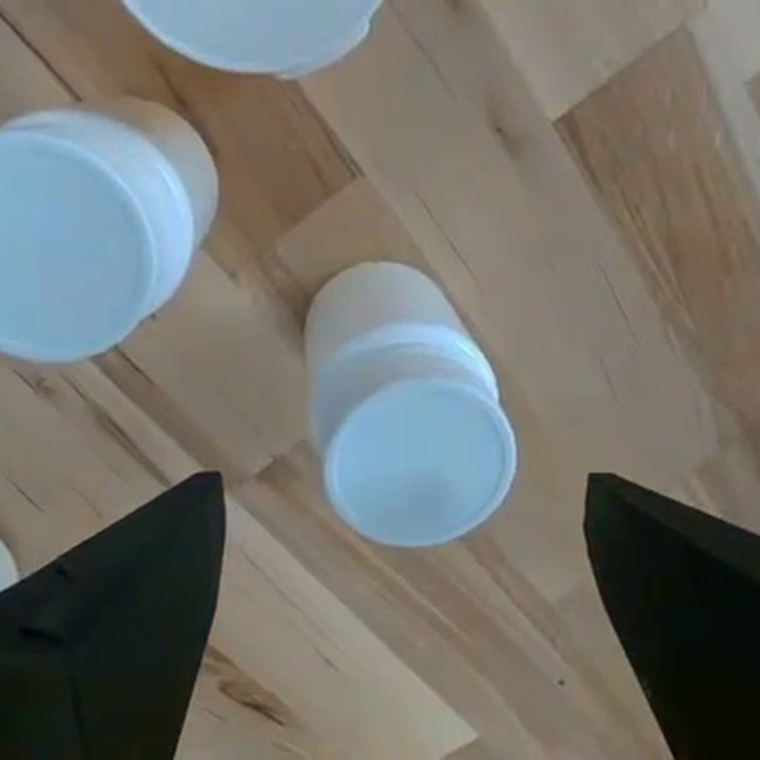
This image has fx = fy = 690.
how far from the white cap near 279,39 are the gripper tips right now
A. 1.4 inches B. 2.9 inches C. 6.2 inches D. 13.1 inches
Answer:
B
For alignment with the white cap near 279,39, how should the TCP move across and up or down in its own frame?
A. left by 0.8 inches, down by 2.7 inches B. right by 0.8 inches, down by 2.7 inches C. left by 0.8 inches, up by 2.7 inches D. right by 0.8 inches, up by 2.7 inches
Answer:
C
